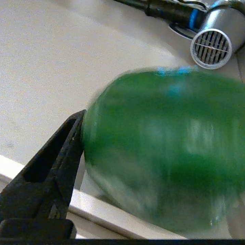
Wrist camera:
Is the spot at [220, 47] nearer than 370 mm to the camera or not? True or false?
True

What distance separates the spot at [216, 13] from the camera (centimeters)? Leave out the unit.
29.1

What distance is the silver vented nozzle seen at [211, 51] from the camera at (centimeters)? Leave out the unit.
26.8

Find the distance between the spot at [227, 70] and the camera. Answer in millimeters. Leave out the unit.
311

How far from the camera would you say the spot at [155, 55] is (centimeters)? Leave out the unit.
29.5

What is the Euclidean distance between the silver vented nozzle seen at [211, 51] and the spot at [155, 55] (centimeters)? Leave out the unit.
7.4

